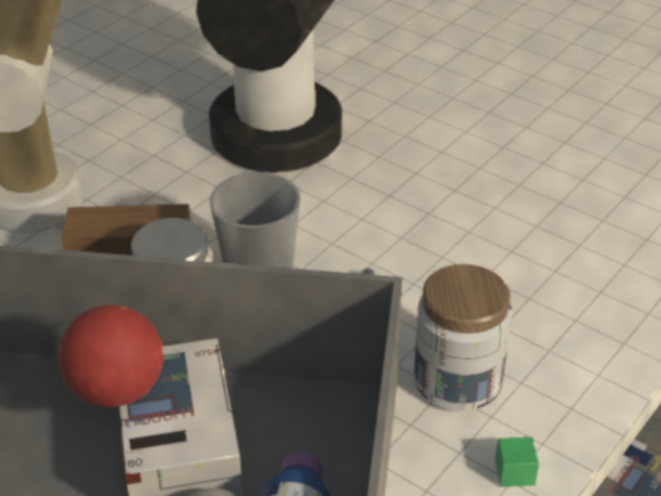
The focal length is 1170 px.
Please tell me whether the block at <516, 461> or the cup at <257, 208> is farther from the camera.
Answer: the cup
Give me the depth of the spot at <585, 203>.
Answer: approx. 117.0 cm
What's the distance between the block at <516, 461> and the spot at <553, 465>?
Answer: approx. 4.8 cm
